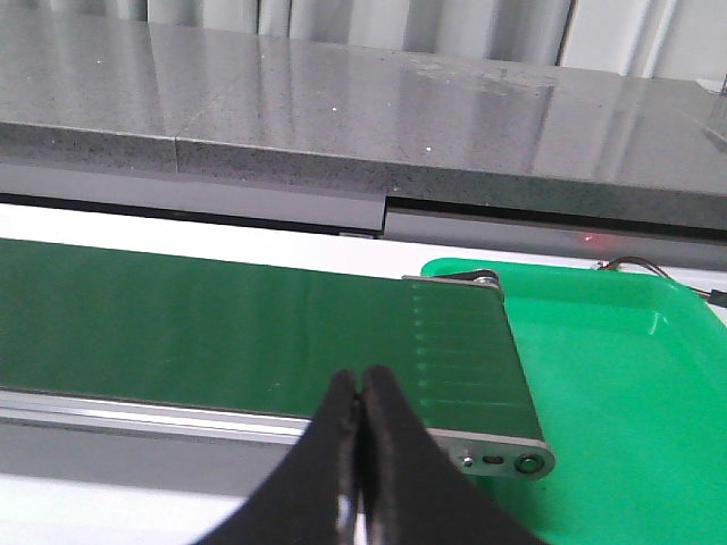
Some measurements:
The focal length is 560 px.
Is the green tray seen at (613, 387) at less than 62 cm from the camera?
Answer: yes
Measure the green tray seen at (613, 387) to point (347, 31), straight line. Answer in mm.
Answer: around 885 mm
